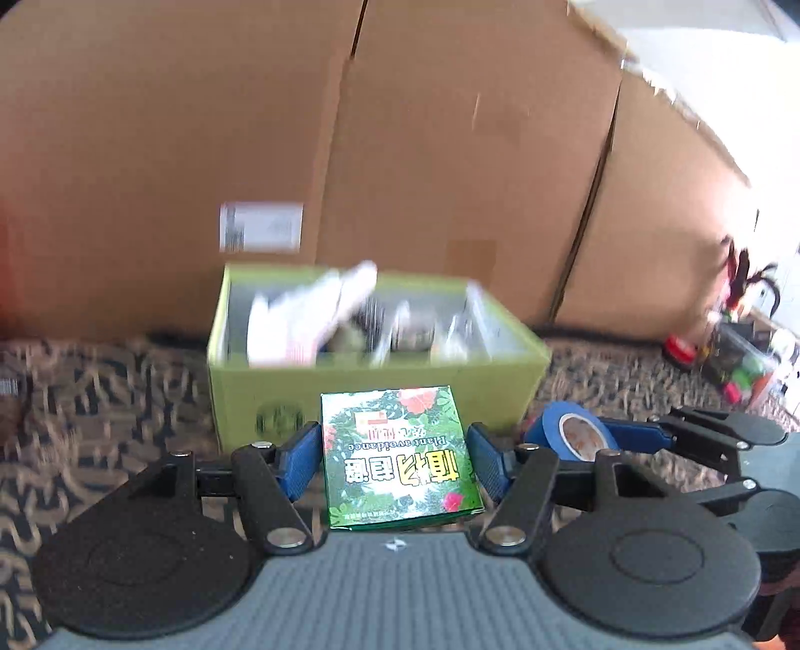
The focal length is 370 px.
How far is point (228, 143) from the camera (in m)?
0.271
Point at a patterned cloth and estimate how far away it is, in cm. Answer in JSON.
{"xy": [100, 400], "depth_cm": 25.3}
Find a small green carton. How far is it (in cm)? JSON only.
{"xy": [400, 455], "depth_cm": 13.1}
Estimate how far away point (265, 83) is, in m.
0.251
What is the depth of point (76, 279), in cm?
27.9
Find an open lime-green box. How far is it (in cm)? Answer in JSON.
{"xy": [380, 380], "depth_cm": 25.7}
